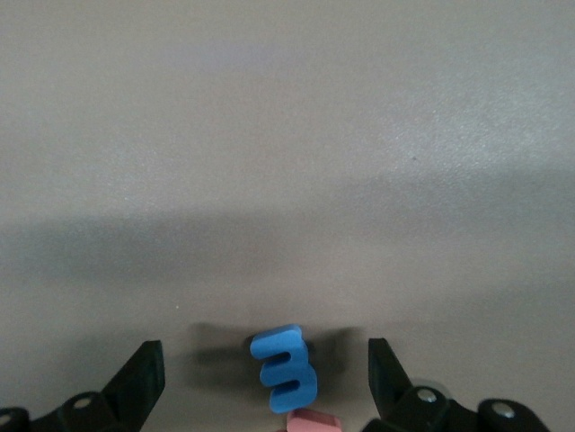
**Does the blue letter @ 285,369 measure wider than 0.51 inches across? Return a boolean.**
True

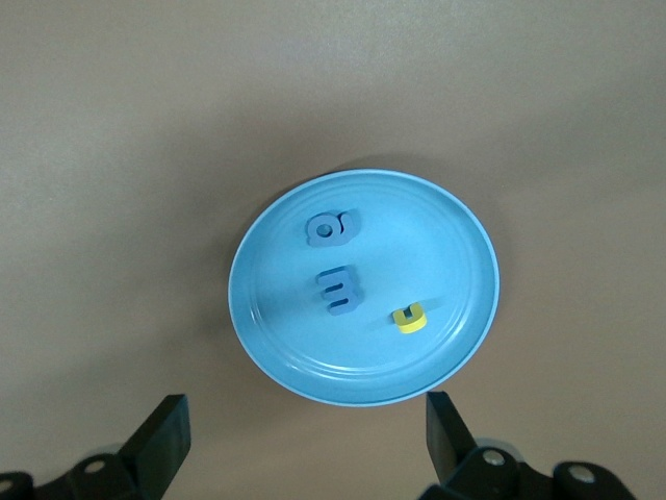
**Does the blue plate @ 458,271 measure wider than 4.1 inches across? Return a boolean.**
True

